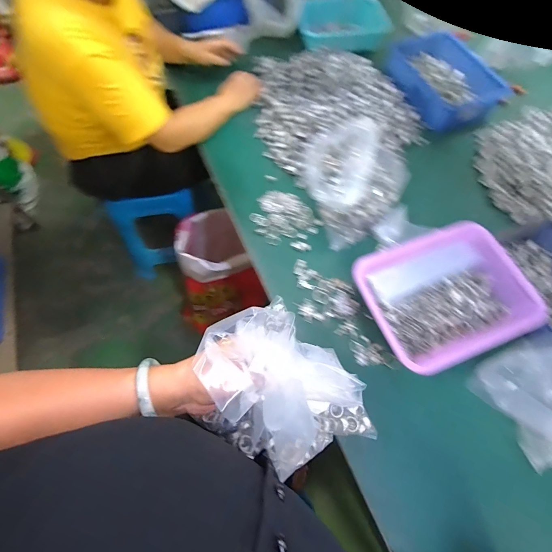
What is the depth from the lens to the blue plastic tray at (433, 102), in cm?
86.3
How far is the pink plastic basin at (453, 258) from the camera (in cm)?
58.7
